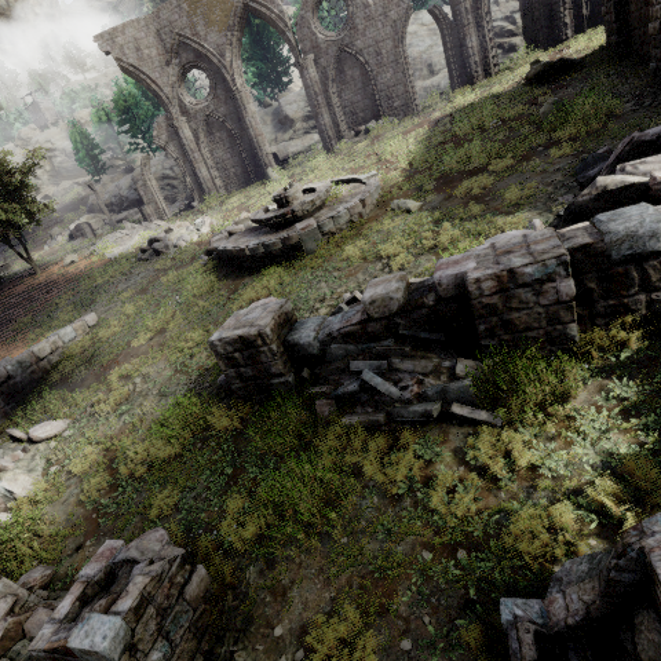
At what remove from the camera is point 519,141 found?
14.2 m

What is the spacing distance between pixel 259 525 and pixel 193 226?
18.8m

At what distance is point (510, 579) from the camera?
443 centimetres

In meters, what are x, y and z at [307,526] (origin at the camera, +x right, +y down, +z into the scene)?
(-0.32, 2.69, 5.80)

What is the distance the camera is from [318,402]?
7.26 metres

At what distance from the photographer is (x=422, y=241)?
434 inches

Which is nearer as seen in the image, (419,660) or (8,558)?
(419,660)

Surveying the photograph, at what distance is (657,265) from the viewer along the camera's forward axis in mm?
6187

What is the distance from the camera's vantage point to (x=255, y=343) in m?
7.88

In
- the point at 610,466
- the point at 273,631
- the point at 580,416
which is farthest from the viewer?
the point at 580,416

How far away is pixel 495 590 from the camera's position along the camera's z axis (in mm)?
4400

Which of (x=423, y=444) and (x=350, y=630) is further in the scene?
(x=423, y=444)

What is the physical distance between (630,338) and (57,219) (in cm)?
6628

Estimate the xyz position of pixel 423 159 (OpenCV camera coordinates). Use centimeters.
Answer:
(333, -618, 1688)

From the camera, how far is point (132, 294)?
1769 cm

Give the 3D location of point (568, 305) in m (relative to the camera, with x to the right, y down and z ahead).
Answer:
(3.25, -0.32, 6.32)

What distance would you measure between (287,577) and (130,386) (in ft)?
25.6

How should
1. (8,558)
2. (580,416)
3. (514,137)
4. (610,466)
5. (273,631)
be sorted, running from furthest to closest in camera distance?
(514,137) → (8,558) → (580,416) → (610,466) → (273,631)

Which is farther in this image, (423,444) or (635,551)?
(423,444)

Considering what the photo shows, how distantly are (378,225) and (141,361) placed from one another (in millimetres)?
7897

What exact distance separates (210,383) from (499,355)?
6.26 m

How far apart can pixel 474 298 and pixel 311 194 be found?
1002cm

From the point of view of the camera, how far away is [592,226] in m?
6.69
